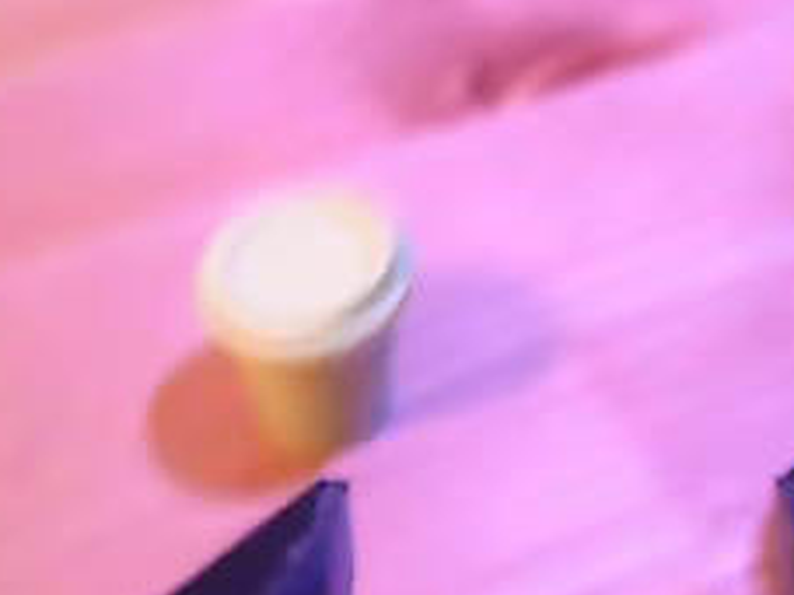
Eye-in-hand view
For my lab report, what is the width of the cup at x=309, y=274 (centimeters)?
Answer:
2.7 centimeters
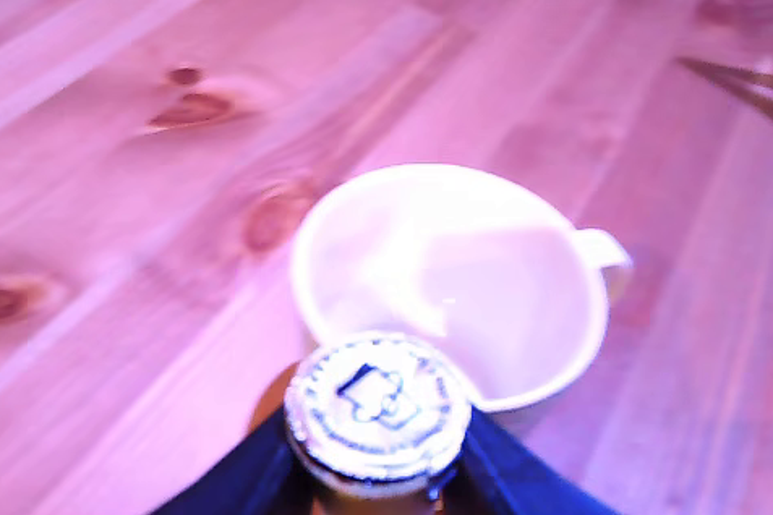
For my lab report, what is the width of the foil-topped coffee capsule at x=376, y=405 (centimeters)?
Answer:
2.5 centimeters
